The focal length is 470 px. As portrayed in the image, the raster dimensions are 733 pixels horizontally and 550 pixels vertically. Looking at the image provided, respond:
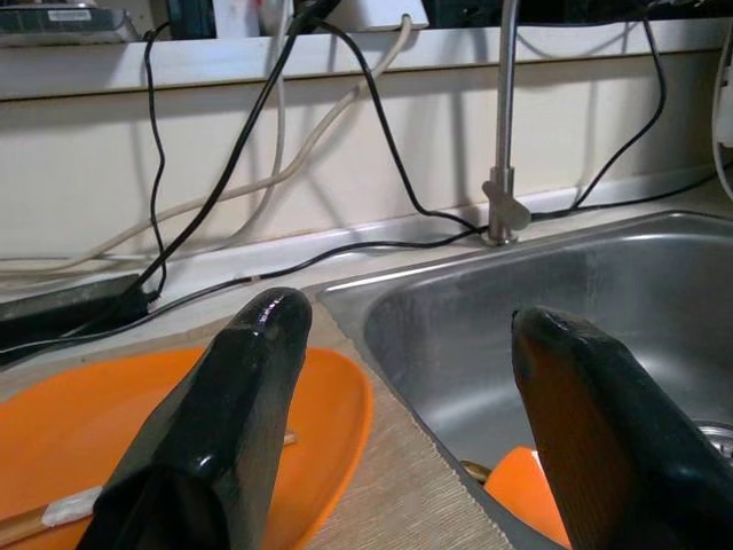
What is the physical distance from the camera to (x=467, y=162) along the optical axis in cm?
57.9

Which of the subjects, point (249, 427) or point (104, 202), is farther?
point (104, 202)

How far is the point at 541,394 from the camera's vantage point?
8.7 cm

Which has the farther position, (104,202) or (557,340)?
(104,202)

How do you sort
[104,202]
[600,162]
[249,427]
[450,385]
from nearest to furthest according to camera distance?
[249,427], [104,202], [450,385], [600,162]

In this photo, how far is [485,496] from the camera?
22.0 cm

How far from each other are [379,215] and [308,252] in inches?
3.90

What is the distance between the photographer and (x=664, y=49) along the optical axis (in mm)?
596

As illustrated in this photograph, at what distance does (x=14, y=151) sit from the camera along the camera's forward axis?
412 mm

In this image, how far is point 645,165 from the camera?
2.240 feet

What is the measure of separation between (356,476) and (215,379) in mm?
187

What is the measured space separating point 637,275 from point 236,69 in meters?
0.502

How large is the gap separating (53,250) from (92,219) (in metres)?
0.047

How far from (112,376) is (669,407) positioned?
13.67 inches

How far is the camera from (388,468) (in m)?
0.235

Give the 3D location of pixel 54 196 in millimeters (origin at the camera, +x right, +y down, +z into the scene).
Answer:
(-296, -77, 432)

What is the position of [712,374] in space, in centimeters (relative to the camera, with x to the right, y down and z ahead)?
(40.2, 11.1, 54.3)

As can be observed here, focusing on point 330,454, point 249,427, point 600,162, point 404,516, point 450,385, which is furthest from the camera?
point 600,162

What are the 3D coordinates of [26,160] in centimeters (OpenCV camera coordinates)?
(-31.0, -10.7, 41.7)

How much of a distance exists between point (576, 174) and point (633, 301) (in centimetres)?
19.3

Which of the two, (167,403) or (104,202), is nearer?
(167,403)

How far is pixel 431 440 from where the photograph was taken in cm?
25.4

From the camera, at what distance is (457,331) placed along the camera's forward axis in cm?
50.8
